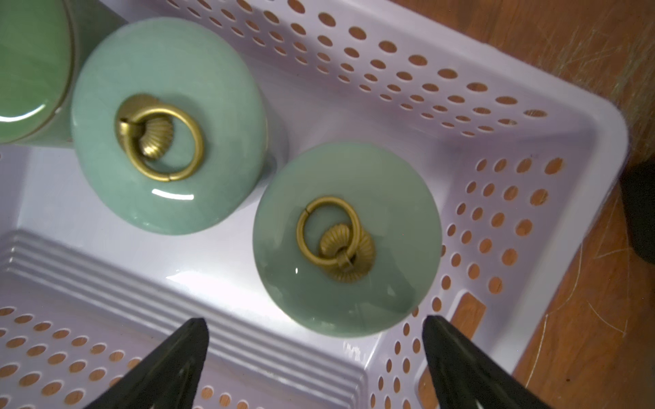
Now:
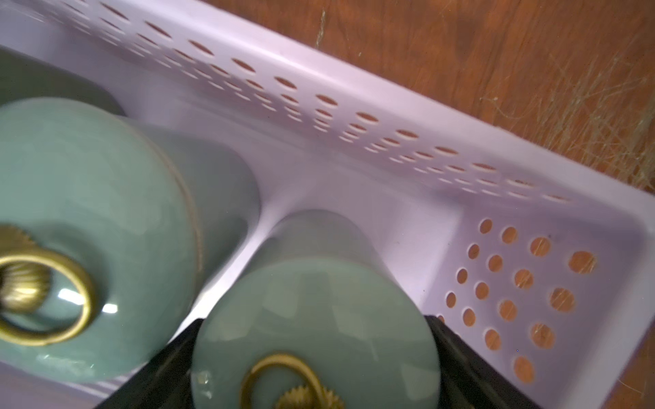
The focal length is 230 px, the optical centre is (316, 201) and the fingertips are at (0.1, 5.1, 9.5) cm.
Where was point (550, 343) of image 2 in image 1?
[528, 231]
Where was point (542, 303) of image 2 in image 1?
[523, 205]
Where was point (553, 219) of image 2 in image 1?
[533, 140]
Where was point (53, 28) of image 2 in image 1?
out of view
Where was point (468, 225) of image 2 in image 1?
[467, 169]
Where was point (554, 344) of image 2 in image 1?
[532, 230]
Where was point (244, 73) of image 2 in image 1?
[294, 16]
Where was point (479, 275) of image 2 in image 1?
[475, 203]
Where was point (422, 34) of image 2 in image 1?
[429, 7]
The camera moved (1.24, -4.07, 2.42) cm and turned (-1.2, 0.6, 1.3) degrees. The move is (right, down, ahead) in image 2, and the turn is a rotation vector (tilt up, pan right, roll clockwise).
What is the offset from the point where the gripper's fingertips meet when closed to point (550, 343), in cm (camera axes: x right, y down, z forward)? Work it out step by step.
Same point in image 1: (528, 231)
Lens distortion: small
With the camera's turn undone = (528, 231) rotated by (1.2, -0.6, -1.3) degrees = (524, 221)
Shift in y = 221 - 343 = -122 px
Pixels from centre = 221 - 201 = 20 px
Depth = (focal length · move down - pixels from centre · move ahead) / shift = (230 · (-4.07) - 20 · 2.42) / (-122) = (-936.1 - 48.4) / (-122) = -984.5 / (-122) = 8.1 cm
Right of the camera ≈ 8.2 cm
Down from the camera ≈ 4.7 cm
From the fingertips = (right, down, depth) - fingertips = (8.2, 4.7, 8.1) - (0.1, 5.1, 9.5) = (8.1, -0.4, -1.4) cm
Is that point where the fingertips would close? no
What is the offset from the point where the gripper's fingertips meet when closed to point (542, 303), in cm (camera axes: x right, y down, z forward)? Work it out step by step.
Same point in image 1: (523, 205)
Lens distortion: small
With the camera's turn undone = (523, 205) rotated by (1.2, -0.6, -1.3) degrees = (519, 196)
Shift in y = 196 - 303 = -107 px
Pixels from centre = 196 - 201 = -5 px
Depth = (focal length · move down - pixels from centre · move ahead) / shift = (230 · (-4.07) - (-5) · 2.42) / (-107) = (-936.1 - (-12.1)) / (-107) = -924 / (-107) = 8.6 cm
Right of the camera ≈ 8.5 cm
Down from the camera ≈ 3.6 cm
From the fingertips = (right, down, depth) - fingertips = (8.5, 3.6, 8.6) - (0.1, 5.1, 9.5) = (8.4, -1.5, -0.9) cm
Is that point where the fingertips would close? no
